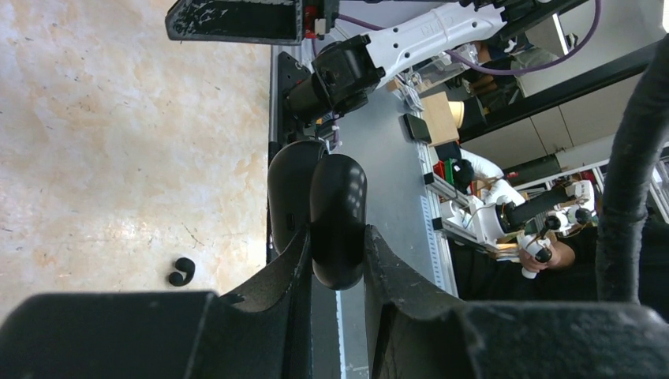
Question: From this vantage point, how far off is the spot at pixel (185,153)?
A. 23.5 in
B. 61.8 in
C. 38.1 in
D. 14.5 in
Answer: D

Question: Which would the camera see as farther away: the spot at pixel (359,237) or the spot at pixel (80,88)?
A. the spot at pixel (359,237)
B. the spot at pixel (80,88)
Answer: B

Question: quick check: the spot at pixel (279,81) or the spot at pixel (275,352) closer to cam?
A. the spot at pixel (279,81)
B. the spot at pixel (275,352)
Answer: B

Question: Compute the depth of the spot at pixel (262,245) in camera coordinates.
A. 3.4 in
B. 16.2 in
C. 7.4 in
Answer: B

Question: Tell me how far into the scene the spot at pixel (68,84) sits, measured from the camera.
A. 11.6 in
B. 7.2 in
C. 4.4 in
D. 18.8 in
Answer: A

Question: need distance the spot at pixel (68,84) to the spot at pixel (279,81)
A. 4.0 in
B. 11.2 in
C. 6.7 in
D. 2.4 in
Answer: B

